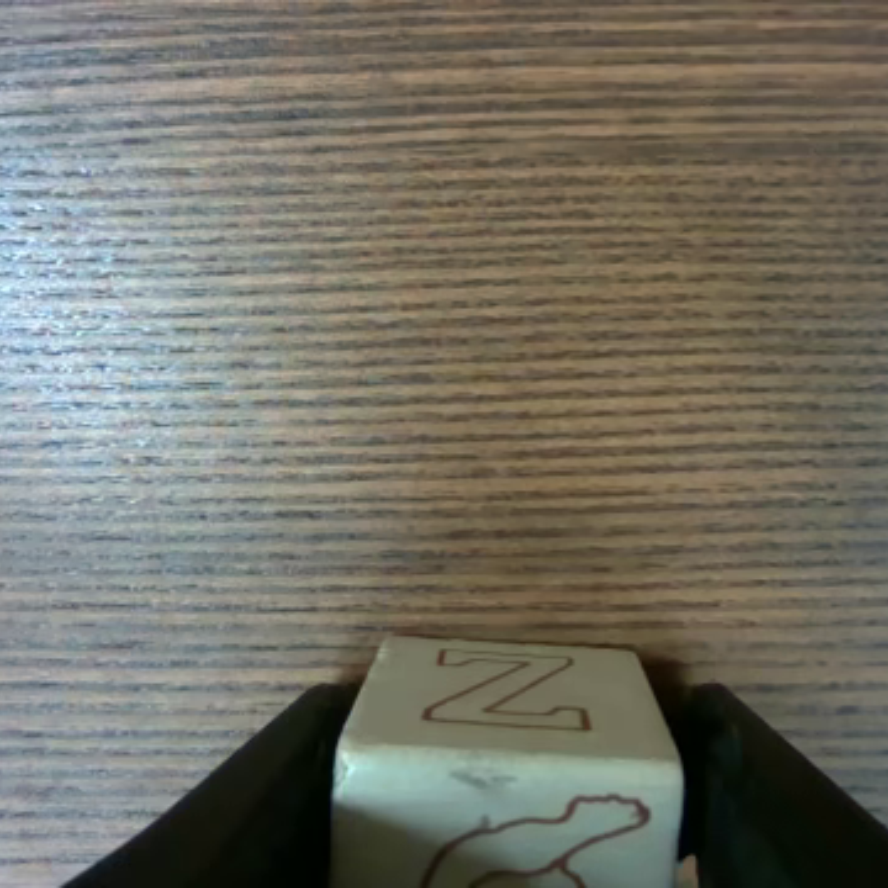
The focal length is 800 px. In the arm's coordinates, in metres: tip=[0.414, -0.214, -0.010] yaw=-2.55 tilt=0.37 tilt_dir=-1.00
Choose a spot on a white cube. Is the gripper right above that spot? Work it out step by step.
White cube: pixel (506, 763)
Where the gripper would land: (520, 729)
Offset right in the picture ≈ -0.002 m
Offset up in the picture ≈ 0.008 m, after correcting for the viewing angle (in raw pixels, the point is below the landing spot)
Picture right, in the arm's axes = (cos(yaw), sin(yaw)) = (cos(-2.55), sin(-2.55)) = (-0.830, -0.558)
Picture up, in the arm's axes = (-sin(yaw), cos(yaw)) = (0.558, -0.830)
Move = offset right × picture right + offset up × picture up = -0.002 × (-0.830, -0.558) + 0.008 × (0.558, -0.830) = (0.006, -0.006) m
Goal = tip + move = (0.414, -0.214) + (0.006, -0.006) = (0.420, -0.220) m
Length of the move = √(0.006² + (-0.006)²) = 0.008 m
Lined up (within 0.02 m)? 0.008 < 0.02, so yes
